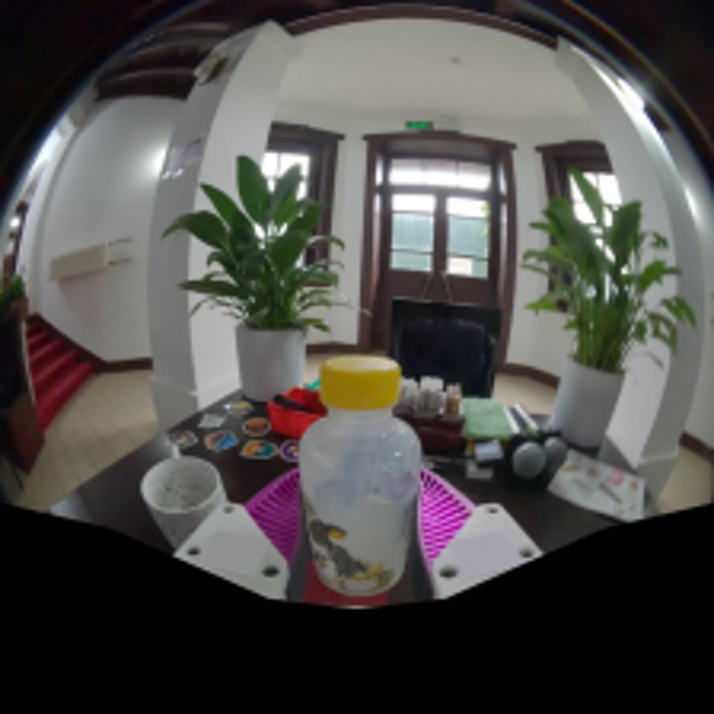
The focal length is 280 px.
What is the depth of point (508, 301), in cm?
286.0
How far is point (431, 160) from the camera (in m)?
2.989
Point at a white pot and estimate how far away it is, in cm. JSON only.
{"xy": [272, 361], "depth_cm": 55.1}
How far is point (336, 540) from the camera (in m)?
0.099
